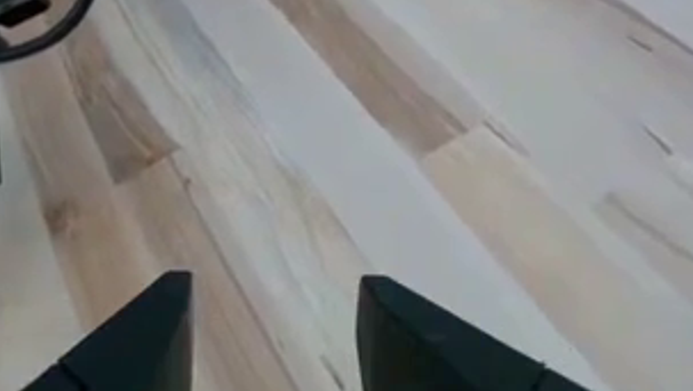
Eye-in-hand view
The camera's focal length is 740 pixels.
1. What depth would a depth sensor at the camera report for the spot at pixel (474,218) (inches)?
Roughly 13.2 inches from the viewpoint.
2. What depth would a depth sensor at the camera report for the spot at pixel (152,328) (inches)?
Roughly 3.2 inches from the viewpoint.
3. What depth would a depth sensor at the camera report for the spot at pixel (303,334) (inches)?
Roughly 12.6 inches from the viewpoint.
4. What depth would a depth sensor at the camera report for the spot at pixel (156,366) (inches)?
Roughly 2.9 inches from the viewpoint.
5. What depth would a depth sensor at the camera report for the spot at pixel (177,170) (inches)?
Roughly 15.1 inches from the viewpoint.
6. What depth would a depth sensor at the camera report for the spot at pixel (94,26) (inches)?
Roughly 18.5 inches from the viewpoint.
